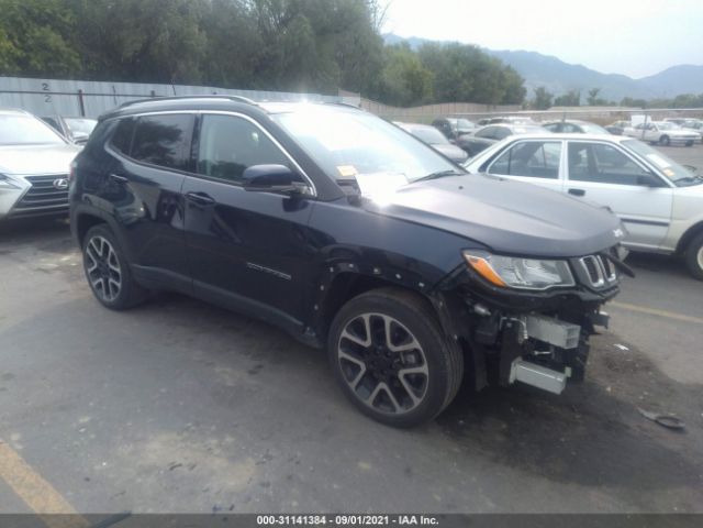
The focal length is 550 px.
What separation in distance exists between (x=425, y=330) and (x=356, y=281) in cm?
59

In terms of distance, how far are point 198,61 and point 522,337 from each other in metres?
34.1

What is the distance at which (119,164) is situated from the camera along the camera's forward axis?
4609 millimetres

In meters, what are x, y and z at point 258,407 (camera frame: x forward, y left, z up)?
(3.45, 0.58, -0.90)

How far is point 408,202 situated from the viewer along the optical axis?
10.4ft

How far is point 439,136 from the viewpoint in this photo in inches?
603

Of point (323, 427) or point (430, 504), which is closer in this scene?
point (430, 504)

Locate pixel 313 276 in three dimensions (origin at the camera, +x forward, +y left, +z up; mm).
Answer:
(3354, 231, -77)

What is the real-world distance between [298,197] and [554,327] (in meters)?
1.64

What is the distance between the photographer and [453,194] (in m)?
3.40

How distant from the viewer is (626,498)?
2.69 meters

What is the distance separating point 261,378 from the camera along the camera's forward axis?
3.80 m

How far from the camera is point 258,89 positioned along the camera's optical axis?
127ft

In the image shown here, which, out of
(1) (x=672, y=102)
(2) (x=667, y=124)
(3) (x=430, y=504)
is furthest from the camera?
(1) (x=672, y=102)

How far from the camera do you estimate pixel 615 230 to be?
331cm

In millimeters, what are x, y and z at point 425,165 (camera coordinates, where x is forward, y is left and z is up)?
(4102, -553, 733)

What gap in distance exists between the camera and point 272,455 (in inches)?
117

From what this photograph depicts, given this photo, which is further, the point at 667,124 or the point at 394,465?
the point at 667,124

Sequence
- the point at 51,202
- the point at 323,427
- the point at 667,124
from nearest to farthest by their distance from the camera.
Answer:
the point at 323,427 → the point at 51,202 → the point at 667,124

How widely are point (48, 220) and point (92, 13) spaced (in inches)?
1048

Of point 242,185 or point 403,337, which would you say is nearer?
point 403,337

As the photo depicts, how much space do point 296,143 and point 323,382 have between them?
5.26 feet

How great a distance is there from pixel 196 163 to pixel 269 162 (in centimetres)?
75
